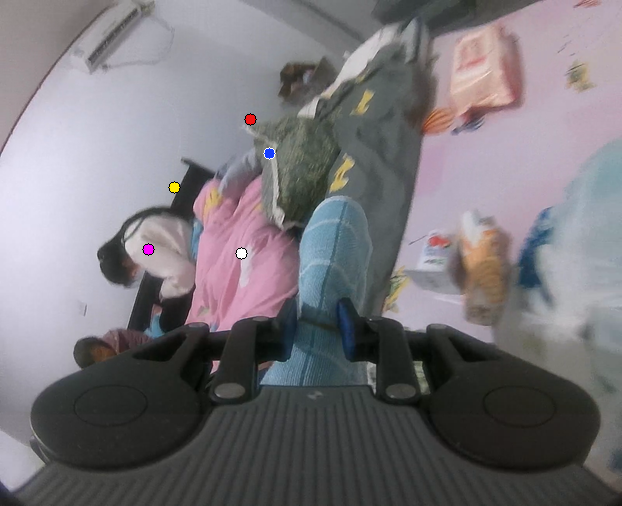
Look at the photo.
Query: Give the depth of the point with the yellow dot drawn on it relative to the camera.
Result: 7.4 ft.
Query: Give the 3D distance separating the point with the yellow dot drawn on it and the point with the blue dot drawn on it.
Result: 5.9 ft.
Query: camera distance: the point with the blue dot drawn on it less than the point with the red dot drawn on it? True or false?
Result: True.
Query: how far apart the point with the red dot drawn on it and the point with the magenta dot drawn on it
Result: 6.1 ft.
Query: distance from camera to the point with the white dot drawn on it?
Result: 2.1 ft.
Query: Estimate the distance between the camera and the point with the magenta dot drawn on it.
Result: 3.9 ft.
